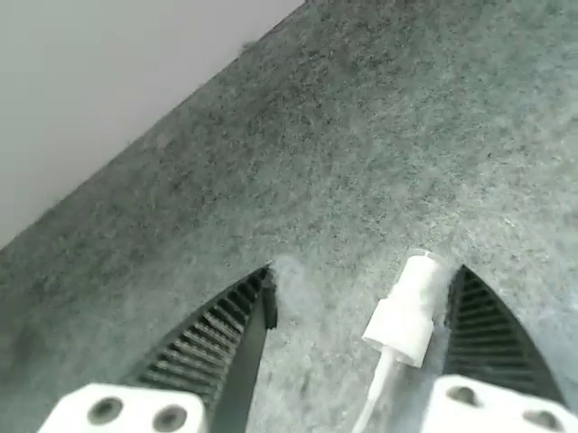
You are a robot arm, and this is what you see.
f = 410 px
When pixel (471, 142) and pixel (387, 359) are compared by distance to the camera, the closer is pixel (387, 359).
Looking through the camera, pixel (130, 82) is about 10.3 in away.
Looking at pixel (39, 55) and pixel (262, 364), the one further back is pixel (39, 55).
The distance of pixel (275, 151) from pixel (39, 55) is about 5.5 in.
